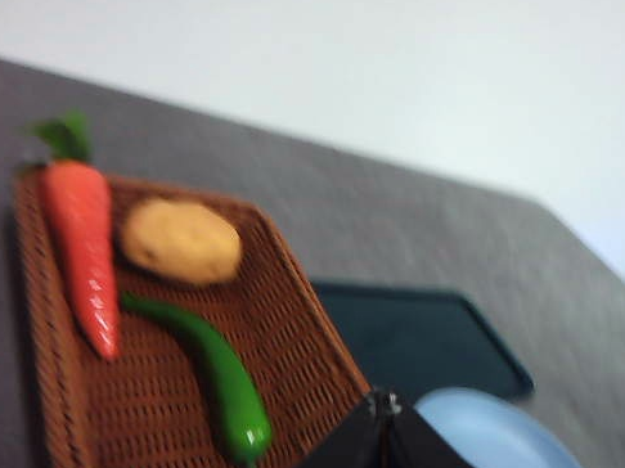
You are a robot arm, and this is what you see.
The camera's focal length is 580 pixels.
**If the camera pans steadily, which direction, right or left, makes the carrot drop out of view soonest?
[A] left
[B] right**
B

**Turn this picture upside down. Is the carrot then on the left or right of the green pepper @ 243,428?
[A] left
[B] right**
B

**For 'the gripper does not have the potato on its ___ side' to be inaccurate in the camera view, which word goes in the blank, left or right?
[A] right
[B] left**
B

